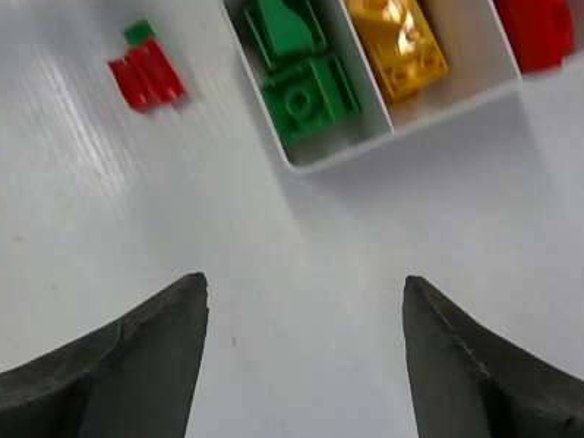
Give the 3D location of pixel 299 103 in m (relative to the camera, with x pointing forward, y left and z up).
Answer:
(0.286, -0.004, 0.057)

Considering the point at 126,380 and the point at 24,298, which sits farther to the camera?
the point at 24,298

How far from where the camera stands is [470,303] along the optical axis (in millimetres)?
337

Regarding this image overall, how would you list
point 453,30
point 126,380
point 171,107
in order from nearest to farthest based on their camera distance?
point 126,380 → point 453,30 → point 171,107

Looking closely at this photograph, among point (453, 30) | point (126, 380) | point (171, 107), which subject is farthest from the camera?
point (171, 107)

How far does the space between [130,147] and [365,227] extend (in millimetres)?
143

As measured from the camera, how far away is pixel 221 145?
0.334 meters

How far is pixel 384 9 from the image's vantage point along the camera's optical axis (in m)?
0.267

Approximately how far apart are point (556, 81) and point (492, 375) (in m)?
0.298

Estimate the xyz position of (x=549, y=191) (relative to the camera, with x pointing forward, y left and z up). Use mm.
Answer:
(333, -153, 17)

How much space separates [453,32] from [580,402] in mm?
230

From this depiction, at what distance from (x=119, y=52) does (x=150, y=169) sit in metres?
0.069

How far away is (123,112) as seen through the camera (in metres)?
0.334

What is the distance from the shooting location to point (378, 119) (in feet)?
0.838

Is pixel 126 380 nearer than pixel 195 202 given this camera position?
Yes

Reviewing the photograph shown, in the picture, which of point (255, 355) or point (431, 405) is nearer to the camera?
point (431, 405)

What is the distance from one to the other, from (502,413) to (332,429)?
29.4cm

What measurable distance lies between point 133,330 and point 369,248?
24.3 cm

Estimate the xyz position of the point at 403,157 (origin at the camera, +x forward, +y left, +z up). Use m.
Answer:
(0.333, -0.065, 0.036)

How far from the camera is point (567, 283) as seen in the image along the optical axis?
13.22 inches

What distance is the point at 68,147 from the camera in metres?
0.335

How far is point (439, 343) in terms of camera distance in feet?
0.332

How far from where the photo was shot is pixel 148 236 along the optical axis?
13.29 inches
